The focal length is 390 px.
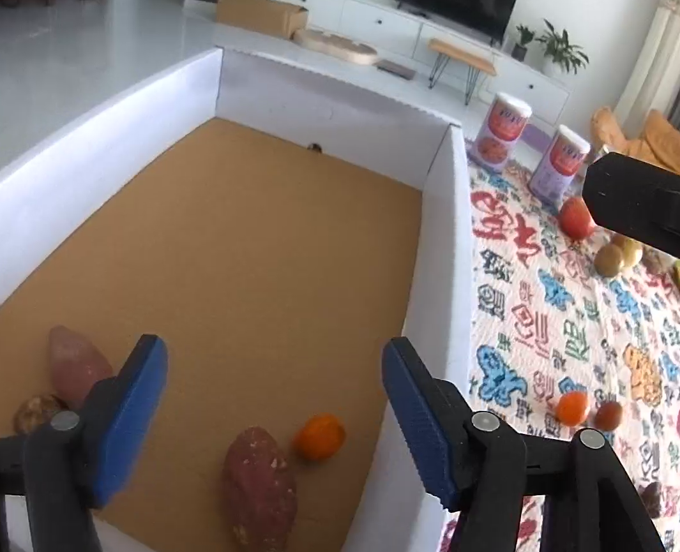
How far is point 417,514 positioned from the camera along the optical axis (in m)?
0.143

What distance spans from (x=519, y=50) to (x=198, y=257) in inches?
116.24

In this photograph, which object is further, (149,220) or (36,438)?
(149,220)

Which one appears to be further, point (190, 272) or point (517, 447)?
point (190, 272)

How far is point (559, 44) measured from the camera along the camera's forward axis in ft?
7.077

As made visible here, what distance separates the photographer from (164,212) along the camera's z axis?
328 mm

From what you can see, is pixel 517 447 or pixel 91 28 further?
pixel 91 28

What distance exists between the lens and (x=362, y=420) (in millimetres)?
261

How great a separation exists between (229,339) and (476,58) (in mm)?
2750

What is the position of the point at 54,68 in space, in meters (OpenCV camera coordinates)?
(-1.562, -1.156, 1.549)

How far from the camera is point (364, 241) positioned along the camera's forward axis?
0.382 meters

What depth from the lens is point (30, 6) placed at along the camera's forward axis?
7.303 ft

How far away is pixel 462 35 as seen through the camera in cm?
233.5

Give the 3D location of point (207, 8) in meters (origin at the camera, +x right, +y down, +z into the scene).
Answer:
(-0.991, -2.157, 2.516)

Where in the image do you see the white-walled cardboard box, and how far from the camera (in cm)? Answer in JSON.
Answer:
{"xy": [437, 328], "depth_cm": 23.4}

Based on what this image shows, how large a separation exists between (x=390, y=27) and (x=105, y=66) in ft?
6.361

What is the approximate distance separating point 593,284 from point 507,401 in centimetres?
27.6

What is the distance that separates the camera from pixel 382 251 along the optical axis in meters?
0.380
